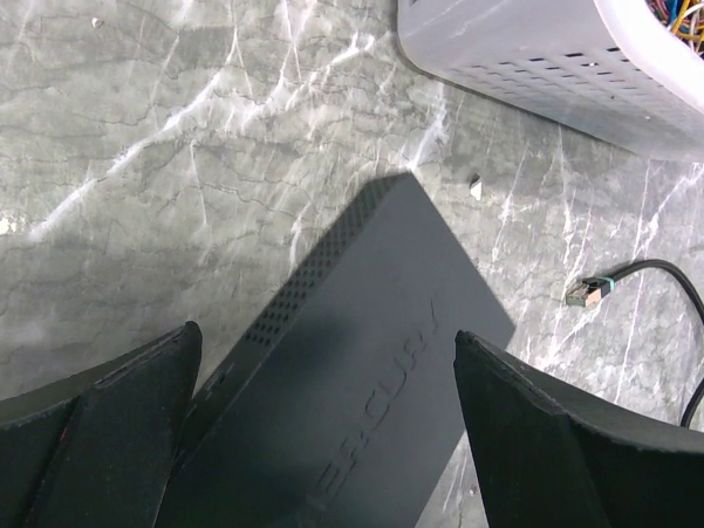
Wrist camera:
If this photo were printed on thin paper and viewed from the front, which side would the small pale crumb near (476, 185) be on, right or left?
right
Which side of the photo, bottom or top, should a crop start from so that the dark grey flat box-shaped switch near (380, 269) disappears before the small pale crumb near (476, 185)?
bottom
